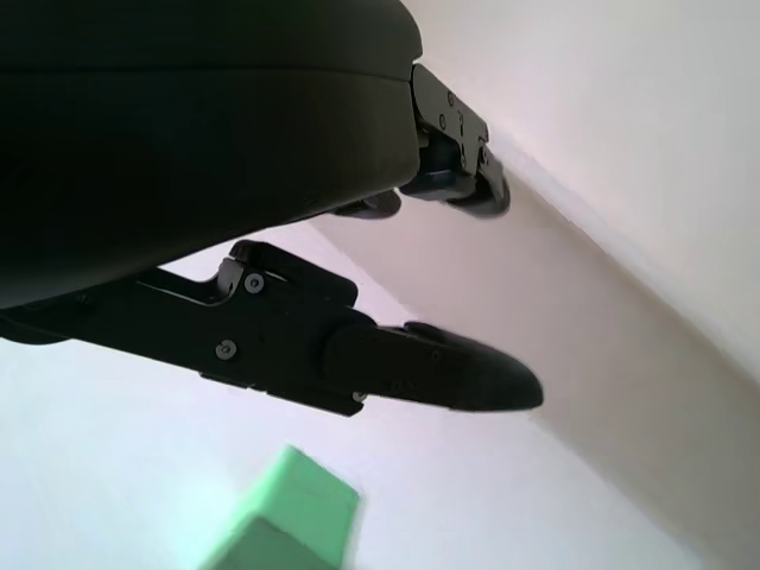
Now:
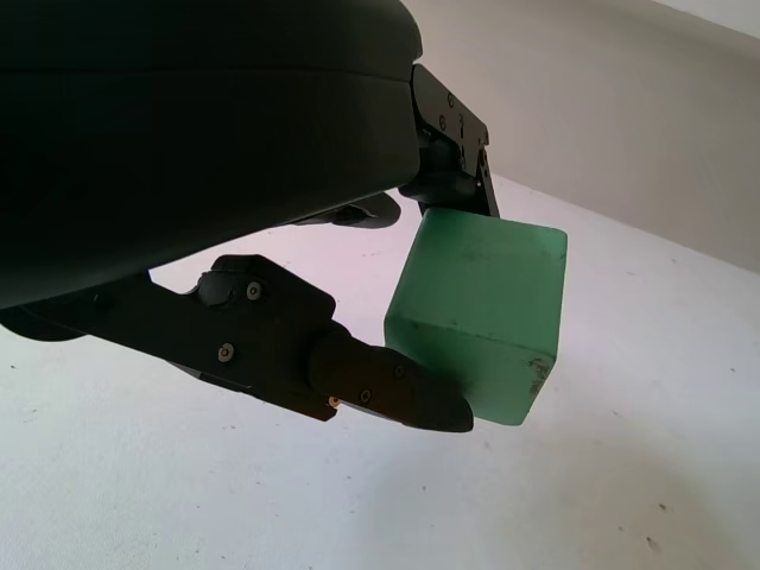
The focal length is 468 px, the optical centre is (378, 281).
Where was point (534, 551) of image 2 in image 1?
out of view
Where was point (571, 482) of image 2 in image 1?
out of view
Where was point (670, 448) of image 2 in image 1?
out of view
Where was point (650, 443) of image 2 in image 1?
out of view
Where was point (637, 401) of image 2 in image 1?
out of view
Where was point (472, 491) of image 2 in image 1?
out of view
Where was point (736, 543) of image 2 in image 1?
out of view
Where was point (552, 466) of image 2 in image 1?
out of view
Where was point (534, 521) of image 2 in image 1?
out of view
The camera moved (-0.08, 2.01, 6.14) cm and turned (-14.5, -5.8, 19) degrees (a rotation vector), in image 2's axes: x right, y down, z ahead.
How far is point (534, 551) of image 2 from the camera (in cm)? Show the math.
Match in image 1: out of view, so can't triangulate
Estimated depth: about 17.6 cm
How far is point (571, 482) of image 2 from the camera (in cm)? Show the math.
Match in image 1: out of view, so can't triangulate
Estimated depth: about 20.6 cm
